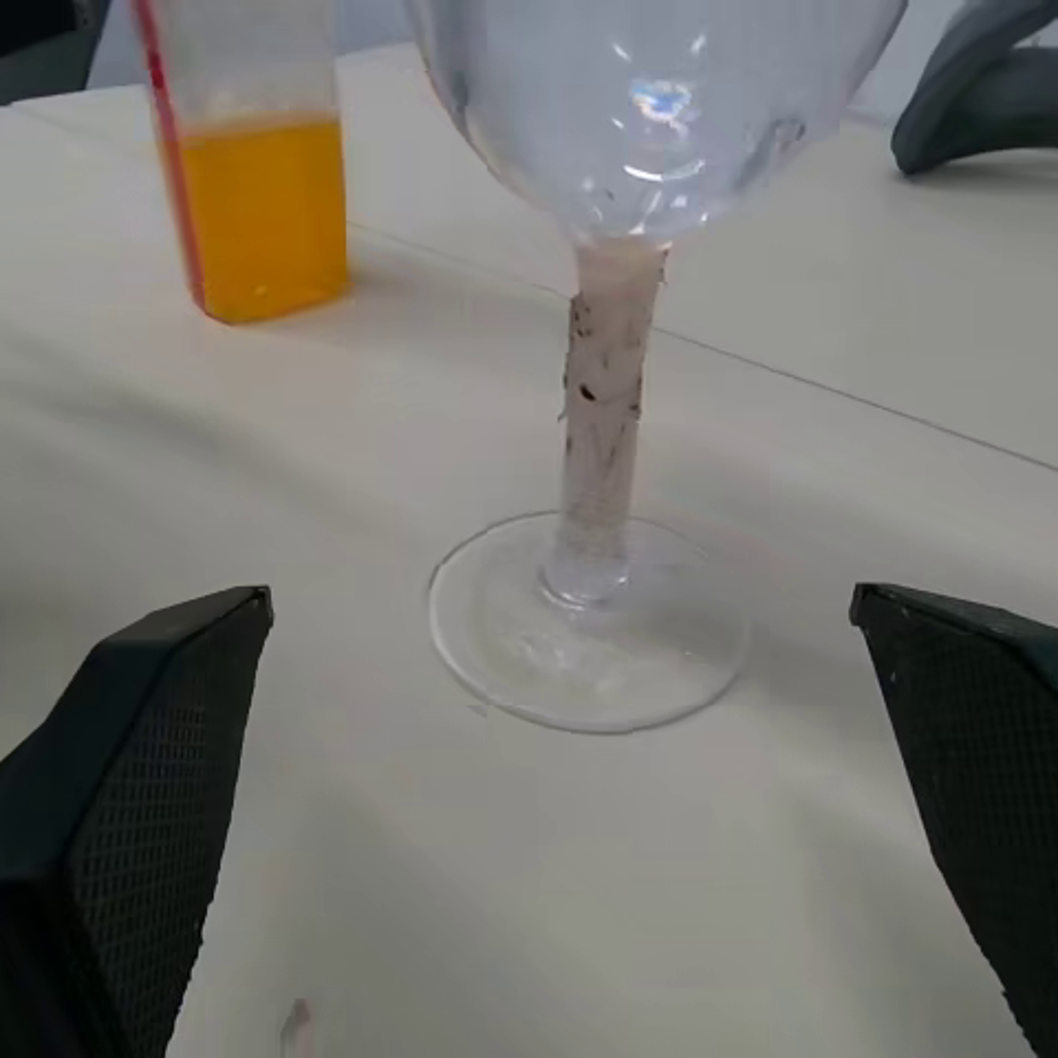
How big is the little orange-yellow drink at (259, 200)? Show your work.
Actual size ≈ 6.6 cm
Endpoints: (248, 119), (276, 315)
Apparent size = √((276 − 248)² + (315 − 119)²) = 198 px
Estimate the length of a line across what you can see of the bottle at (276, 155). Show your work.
Actual size ≈ 6.0 cm
Endpoints: (163, 163), (339, 151)
Apparent size = √((339 − 163)² + (163 − 151)²) = 176 px
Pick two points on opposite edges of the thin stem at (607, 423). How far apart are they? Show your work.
Actual size ≈ 1.4 cm
Endpoints: (565, 418), (637, 427)
Apparent size = √((637 − 565)² + (427 − 418)²) = 73 px
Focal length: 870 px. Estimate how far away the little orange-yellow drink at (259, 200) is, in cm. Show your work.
Distance from the camera = focal length × actual size / apparent size = 870 × 6.6 / 198 = 29.0 cm
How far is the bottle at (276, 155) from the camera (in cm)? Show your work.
Distance from the camera = focal length × actual size / apparent size = 870 × 6.0 / 176 = 29.7 cm
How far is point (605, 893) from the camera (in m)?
0.132
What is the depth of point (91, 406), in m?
0.259
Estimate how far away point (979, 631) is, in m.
0.079
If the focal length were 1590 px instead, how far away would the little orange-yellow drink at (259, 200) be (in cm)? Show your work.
Distance from the camera = focal length × actual size / apparent size = 1590 × 6.6 / 198 = 53.0 cm
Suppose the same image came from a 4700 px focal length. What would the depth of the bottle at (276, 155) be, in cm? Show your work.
Distance from the camera = focal length × actual size / apparent size = 4700 × 6.0 / 176 = 160.2 cm
